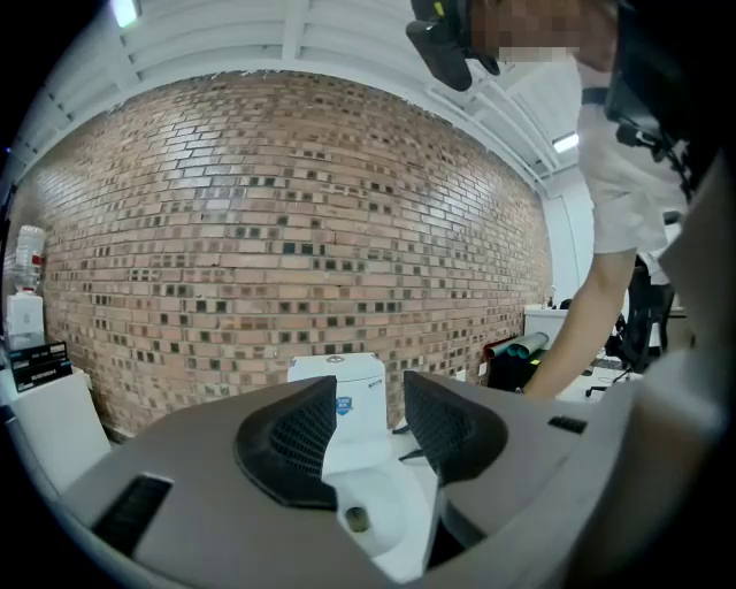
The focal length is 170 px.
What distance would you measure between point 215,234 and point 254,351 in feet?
1.68

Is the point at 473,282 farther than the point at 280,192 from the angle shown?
Yes

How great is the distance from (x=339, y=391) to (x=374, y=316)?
36.5cm

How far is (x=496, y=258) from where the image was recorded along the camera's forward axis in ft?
3.88

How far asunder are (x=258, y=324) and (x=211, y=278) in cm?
27.2

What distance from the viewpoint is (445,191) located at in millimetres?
1004

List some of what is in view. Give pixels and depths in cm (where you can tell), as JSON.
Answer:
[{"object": "brick wall", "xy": [229, 229], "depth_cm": 57.7}, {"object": "blue label", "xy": [342, 406], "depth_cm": 52.2}, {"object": "toilet bowl", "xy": [391, 502]}, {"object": "tank", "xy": [362, 397], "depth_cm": 54.9}]

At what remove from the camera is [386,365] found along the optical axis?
0.81 meters

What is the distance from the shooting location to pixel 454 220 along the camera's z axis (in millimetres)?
1017

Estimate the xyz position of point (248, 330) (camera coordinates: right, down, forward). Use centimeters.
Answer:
(-48.6, 16.5, 60.0)

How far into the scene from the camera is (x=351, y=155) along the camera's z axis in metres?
0.78

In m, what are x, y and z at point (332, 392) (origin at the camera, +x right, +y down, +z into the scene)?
(-0.022, 0.060, 0.091)

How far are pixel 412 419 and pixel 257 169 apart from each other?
0.98m

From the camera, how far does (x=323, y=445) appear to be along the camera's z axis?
0.232 feet

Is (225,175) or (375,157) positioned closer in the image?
(225,175)

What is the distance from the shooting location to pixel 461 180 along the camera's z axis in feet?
3.55

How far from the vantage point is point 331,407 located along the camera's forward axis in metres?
0.09

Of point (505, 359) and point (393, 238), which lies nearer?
point (393, 238)
